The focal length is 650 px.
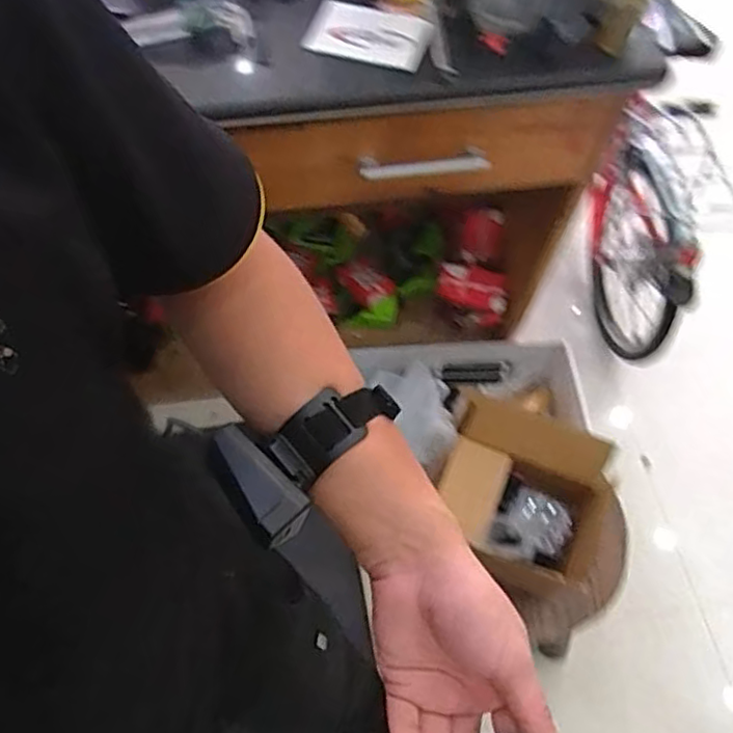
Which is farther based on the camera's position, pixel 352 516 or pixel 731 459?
pixel 731 459

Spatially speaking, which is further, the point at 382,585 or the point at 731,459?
the point at 731,459

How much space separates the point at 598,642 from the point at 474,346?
678 millimetres

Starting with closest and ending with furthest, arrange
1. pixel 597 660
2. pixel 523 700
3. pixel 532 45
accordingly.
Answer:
pixel 523 700, pixel 532 45, pixel 597 660

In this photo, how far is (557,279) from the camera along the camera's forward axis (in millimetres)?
1795

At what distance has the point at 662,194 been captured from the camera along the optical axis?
4.385 feet

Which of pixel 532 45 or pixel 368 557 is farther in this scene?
pixel 532 45

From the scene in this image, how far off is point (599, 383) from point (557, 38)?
105.1cm

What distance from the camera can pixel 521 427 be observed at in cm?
104.1

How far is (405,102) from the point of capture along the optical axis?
859 mm

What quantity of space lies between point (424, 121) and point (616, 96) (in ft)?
0.83

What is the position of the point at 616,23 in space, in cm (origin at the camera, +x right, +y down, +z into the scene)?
(33.0, -45.7, 90.3)

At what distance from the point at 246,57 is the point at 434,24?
0.26m

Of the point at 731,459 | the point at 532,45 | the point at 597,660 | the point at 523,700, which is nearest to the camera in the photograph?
the point at 523,700

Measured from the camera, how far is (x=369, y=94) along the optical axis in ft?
2.83

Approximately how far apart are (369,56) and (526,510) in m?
0.70

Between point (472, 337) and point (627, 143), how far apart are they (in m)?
0.55

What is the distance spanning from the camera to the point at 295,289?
0.39 meters

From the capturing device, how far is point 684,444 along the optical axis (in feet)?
5.53

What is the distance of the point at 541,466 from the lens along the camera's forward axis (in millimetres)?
1035

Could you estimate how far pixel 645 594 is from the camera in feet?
4.77

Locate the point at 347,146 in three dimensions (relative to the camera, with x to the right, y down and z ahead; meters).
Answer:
(-0.030, -0.319, 0.954)

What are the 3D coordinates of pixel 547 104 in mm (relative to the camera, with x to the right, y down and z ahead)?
(249, -362, 929)
